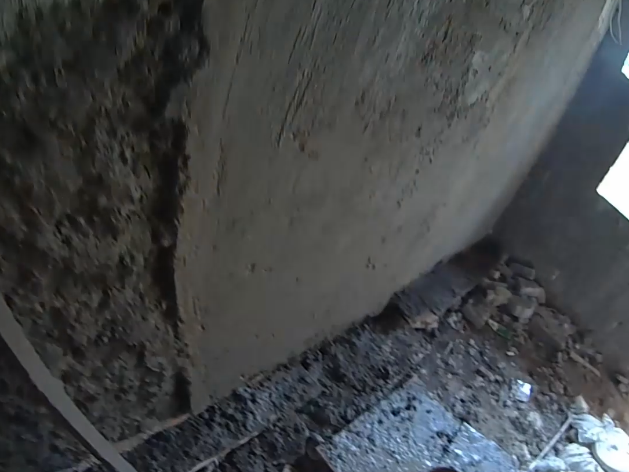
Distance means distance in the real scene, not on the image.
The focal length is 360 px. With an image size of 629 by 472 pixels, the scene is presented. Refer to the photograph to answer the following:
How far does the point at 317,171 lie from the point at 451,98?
440 mm

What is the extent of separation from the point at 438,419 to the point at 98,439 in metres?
1.391

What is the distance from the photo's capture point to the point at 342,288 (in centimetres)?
118.0

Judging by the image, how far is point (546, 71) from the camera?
3.810ft

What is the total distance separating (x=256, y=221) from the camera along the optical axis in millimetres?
671

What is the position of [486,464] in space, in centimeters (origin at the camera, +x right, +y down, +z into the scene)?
(77.1, 103.5, 124.1)

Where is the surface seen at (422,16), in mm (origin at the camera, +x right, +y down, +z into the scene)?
(192, -427, 568)

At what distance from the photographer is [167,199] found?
0.507 meters

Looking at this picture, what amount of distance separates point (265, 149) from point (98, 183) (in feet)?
0.893

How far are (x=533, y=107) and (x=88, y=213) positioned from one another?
1.660 m

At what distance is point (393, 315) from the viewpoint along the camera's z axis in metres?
1.742

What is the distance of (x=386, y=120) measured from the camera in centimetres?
72.3

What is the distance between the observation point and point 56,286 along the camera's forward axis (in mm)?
449

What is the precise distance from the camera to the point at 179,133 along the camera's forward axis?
1.471ft

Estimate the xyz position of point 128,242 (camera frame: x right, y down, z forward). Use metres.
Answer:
(-0.293, 0.004, 0.507)

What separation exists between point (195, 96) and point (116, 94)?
10.6cm

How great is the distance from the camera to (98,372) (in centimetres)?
62.8

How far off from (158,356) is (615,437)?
221.5 cm

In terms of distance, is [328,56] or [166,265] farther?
[166,265]
